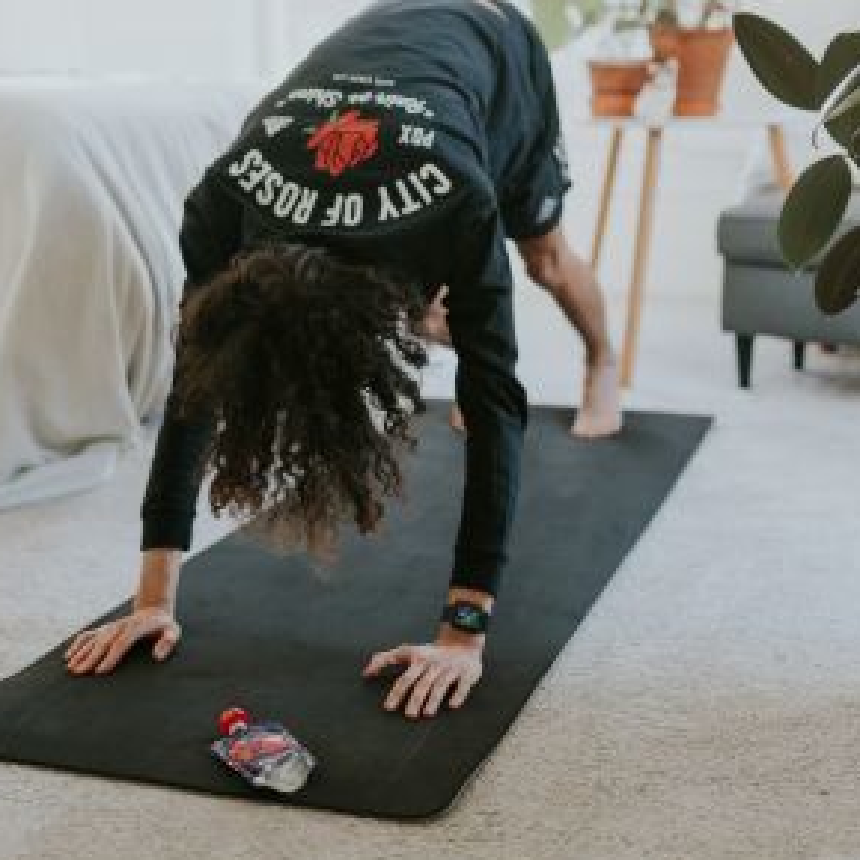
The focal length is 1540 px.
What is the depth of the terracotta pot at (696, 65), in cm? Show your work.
Opposite edges: (693, 27), (693, 119)
Actual size ~ 20.6 cm
Size in pixels = 119 - 27 = 92 px
Distance from the camera = focal length * actual size / size in pixels = 1540 * 20.6 / 92 = 344.8 cm
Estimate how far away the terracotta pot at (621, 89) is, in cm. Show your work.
Opposite edges: (589, 76), (652, 76)
Actual size ~ 14.1 cm
Size in pixels = 652 - 589 = 63 px
Distance from the camera = focal length * actual size / size in pixels = 1540 * 14.1 / 63 = 344.7 cm
